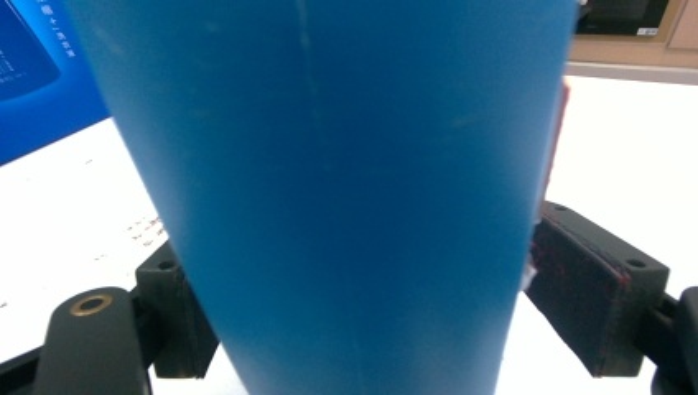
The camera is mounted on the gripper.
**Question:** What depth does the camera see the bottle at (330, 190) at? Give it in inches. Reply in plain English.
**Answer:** In this image, the depth of the bottle at (330, 190) is roughly 1.7 in.

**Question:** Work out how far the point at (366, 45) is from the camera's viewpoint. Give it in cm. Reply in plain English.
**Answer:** Measured from the camera, the point at (366, 45) is 3.4 cm away.

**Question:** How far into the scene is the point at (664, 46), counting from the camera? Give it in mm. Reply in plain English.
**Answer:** The point at (664, 46) sits 2610 mm from the camera.

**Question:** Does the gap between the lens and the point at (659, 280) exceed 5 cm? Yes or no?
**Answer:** yes

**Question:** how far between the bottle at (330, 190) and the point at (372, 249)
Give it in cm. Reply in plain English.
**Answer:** A string stretched from the bottle at (330, 190) to the point at (372, 249) would measure 1.0 cm.

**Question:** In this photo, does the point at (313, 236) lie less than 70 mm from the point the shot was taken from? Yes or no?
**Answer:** yes

